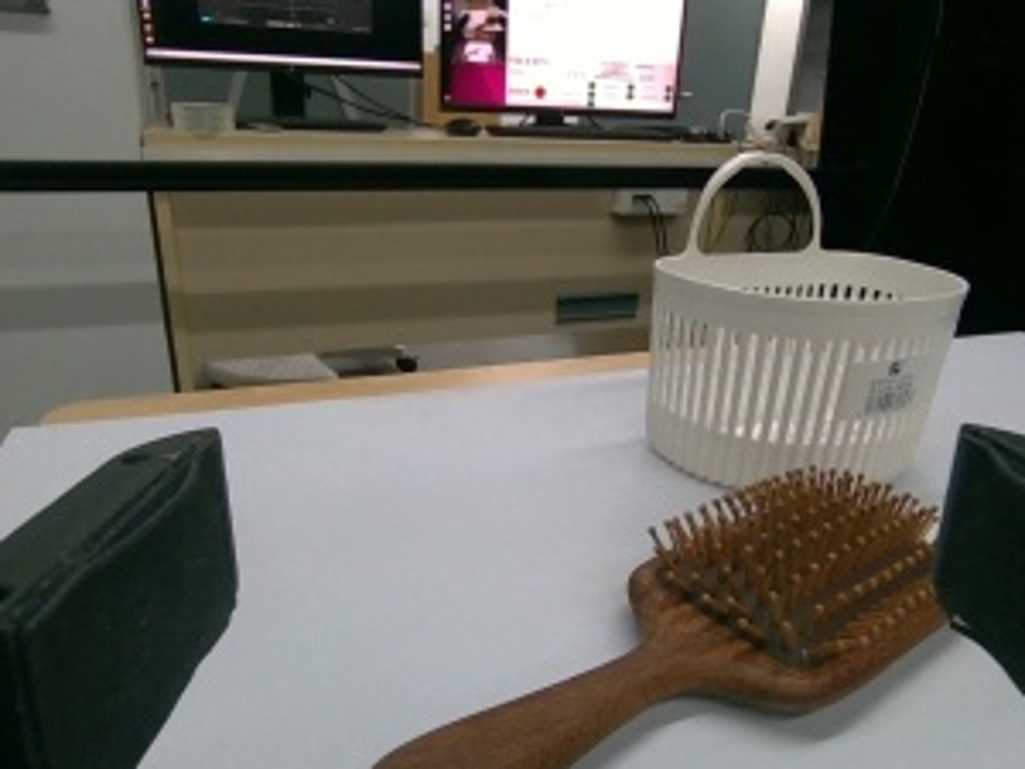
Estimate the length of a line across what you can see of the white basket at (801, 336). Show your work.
Real span ≈ 14.0 cm
Opposite edges: (659, 289), (934, 381)
Apparent span = √((934 - 659)² + (381 - 289)²) = 290 px
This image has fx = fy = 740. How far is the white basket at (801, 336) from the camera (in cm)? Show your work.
Depth = focal length × real span / apparent span = 740 × 14.0 / 290 = 35.7 cm
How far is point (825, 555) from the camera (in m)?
0.267
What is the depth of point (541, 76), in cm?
177.9
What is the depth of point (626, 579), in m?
0.298
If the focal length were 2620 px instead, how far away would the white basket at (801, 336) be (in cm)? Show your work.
Depth = focal length × real span / apparent span = 2620 × 14.0 / 290 = 126.5 cm
